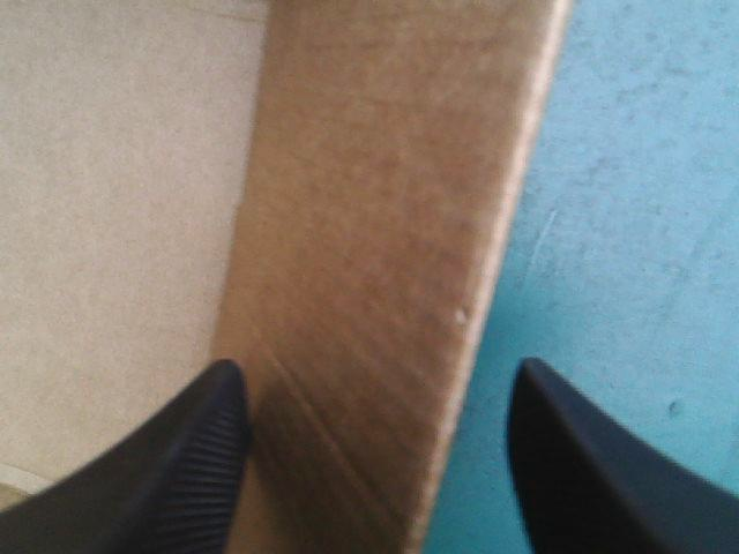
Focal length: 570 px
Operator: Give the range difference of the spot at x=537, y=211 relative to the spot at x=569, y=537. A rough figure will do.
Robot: 81 millimeters
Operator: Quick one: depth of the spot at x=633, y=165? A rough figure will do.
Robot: 166 millimeters
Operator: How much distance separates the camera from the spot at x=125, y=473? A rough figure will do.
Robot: 78 millimeters
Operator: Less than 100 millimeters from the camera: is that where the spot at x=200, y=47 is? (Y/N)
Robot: N
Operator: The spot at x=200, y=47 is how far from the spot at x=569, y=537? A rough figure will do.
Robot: 162 millimeters
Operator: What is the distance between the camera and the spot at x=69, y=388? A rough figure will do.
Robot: 191 millimeters
